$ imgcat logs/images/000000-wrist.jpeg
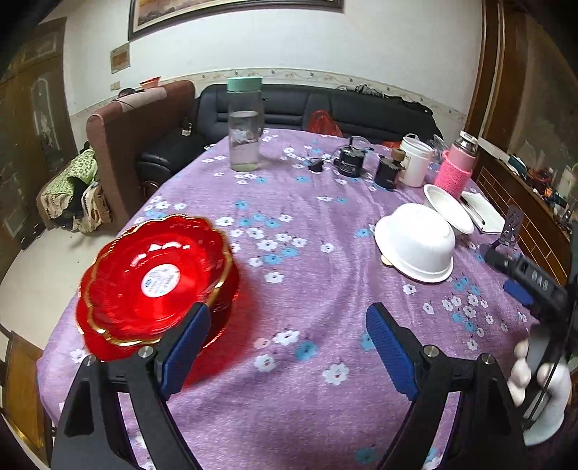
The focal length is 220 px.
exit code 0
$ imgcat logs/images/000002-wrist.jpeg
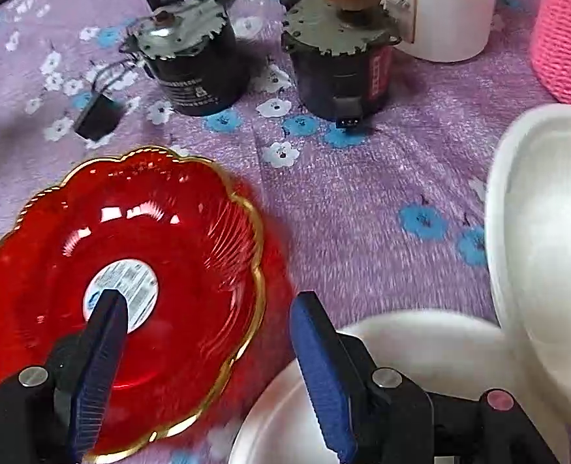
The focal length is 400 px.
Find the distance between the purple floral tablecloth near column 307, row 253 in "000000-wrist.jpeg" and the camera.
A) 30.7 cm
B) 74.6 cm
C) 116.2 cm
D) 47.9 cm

A

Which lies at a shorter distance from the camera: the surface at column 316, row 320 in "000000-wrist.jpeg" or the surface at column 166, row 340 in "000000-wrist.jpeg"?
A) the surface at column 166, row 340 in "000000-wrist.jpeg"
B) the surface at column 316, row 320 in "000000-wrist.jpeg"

A

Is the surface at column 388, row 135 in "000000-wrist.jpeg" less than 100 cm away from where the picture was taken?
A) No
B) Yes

A

